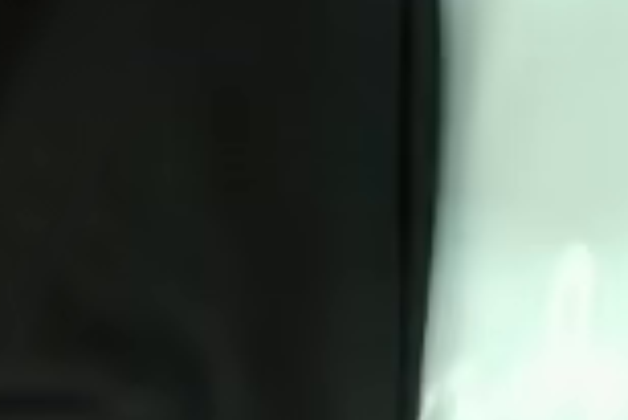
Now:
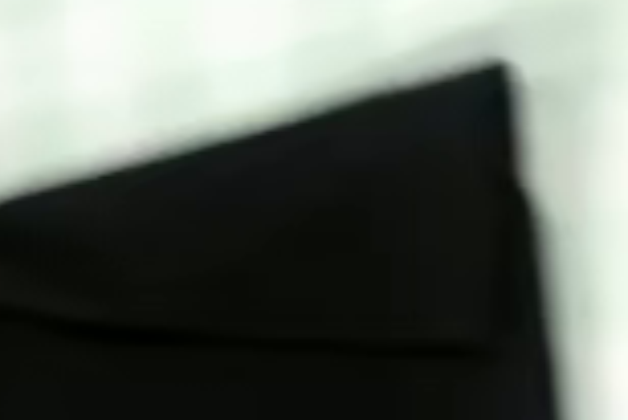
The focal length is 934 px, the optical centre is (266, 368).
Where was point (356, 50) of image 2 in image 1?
out of view
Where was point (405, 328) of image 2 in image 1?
out of view
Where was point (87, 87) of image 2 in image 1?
out of view
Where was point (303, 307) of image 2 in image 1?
out of view
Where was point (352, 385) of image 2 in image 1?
out of view
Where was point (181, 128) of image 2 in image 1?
out of view
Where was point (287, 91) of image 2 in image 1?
out of view
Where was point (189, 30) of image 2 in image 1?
out of view
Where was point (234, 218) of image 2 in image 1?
out of view
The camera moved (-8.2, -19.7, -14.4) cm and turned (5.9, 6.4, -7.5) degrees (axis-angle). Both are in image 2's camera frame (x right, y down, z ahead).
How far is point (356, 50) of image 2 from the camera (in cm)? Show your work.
Match in image 1: out of view, so can't triangulate
Depth by eye ≈ 33.5 cm
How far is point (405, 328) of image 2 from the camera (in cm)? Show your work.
Match in image 1: out of view, so can't triangulate
Depth by eye ≈ 33.1 cm
